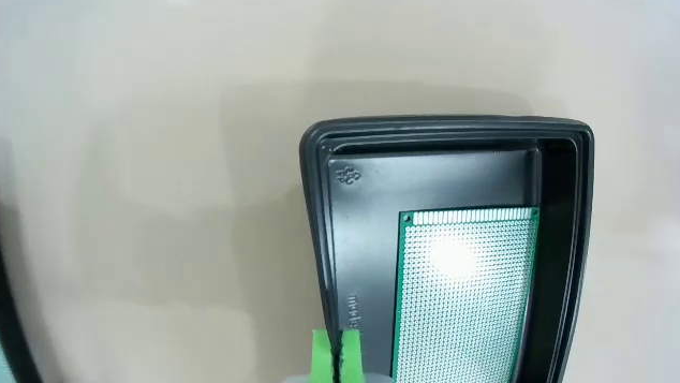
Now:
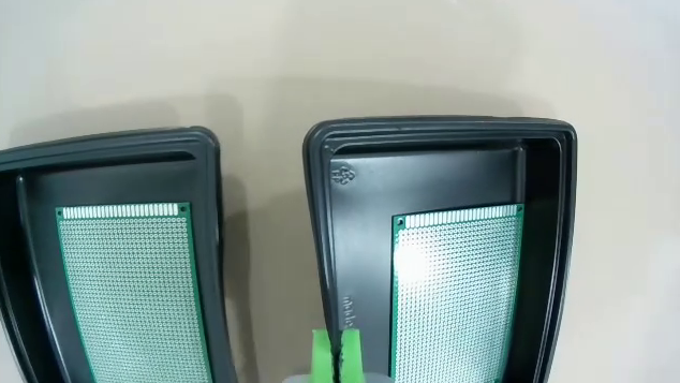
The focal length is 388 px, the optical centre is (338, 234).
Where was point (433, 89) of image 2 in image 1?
[154, 109]
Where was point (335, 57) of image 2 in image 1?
[68, 96]
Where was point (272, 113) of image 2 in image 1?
[29, 156]
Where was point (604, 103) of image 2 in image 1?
[408, 84]
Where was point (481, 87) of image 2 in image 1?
[208, 96]
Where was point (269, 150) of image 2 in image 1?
[30, 189]
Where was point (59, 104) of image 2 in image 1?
out of view
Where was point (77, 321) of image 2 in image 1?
out of view
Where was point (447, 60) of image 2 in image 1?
[168, 74]
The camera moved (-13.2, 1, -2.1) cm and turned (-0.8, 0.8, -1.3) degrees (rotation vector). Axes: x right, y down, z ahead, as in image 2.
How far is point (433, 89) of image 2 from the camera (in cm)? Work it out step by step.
Same point in image 1: (154, 109)
Lens distortion: too large to triangulate
Estimated depth ≈ 17.7 cm
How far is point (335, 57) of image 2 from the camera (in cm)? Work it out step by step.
Same point in image 1: (68, 96)
Lens distortion: too large to triangulate
Estimated depth ≈ 16.8 cm
